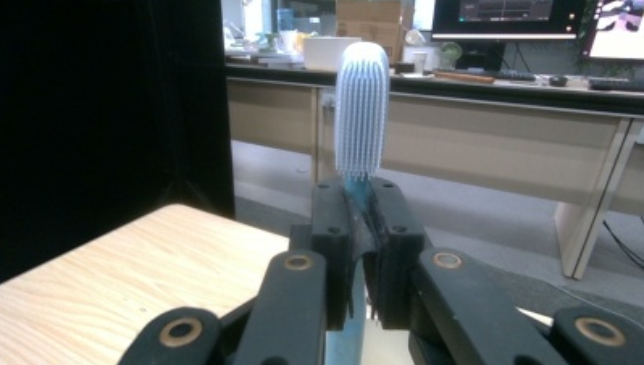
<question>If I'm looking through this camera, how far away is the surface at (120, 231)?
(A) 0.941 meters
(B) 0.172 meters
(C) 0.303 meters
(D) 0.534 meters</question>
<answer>D</answer>
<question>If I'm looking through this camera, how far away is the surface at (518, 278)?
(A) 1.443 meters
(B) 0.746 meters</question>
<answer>A</answer>
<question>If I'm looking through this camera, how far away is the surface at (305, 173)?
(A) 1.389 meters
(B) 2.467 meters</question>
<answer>B</answer>
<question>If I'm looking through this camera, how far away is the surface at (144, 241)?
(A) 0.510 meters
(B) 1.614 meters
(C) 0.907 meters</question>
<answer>A</answer>
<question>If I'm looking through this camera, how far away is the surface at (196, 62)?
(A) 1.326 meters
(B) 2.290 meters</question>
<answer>A</answer>
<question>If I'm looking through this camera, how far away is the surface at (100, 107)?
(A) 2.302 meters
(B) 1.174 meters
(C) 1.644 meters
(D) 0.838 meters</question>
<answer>B</answer>
